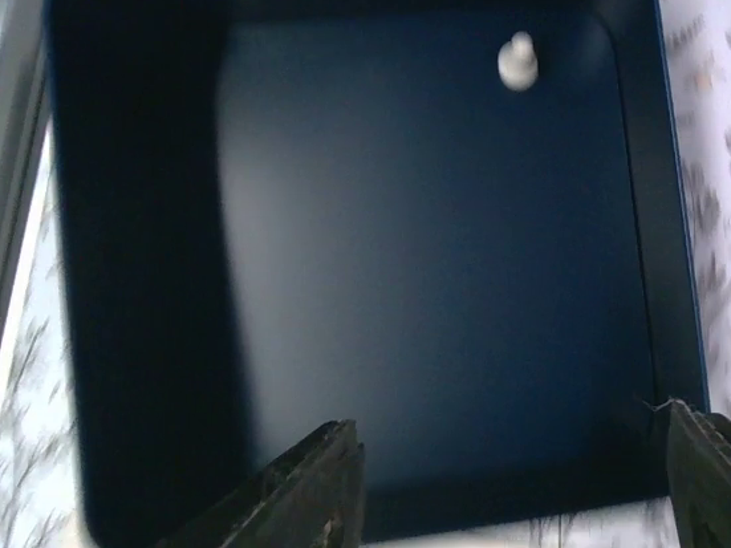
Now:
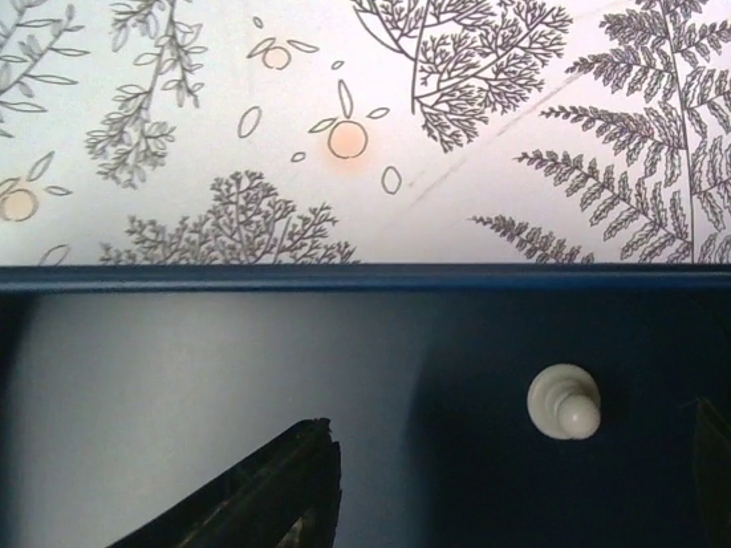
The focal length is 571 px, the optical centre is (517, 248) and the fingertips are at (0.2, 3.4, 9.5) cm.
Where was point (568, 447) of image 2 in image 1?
[518, 94]
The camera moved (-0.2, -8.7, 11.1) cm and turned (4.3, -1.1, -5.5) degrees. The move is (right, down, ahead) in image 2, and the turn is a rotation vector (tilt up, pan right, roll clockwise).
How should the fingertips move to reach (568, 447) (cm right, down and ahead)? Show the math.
Match in image 1: (518, 94)
Lens distortion: small
Corrected for the turn = (518, 94) rotated by (-4.3, 1.1, 5.5) degrees = (541, 140)
Shift in y = 140 − 447 = -307 px
Pixels from centre = 140 − 248 = -108 px
Depth = (focal length × move down − pixels from centre × move ahead) / shift = (571 × (-8.7) − (-108) × 11.1) / (-307) = (-4967.7 − (-1198.8)) / (-307) = -3768.9 / (-307) = 12.3 cm
Right of the camera = (x − centre x) × depth / focal length = (568 − 517) × 12.3 / 571 = 1.1 cm
Down from the camera = (y − centre y) × depth / focal length = (447 − 248) × 12.3 / 571 = 4.3 cm
From the fingertips = (right, down, depth) − fingertips = (1.1, 4.3, 12.3) − (0.2, 3.4, 9.5) = (0.9, 0.9, 2.8) cm
Would the fingertips close on that exact spot? no
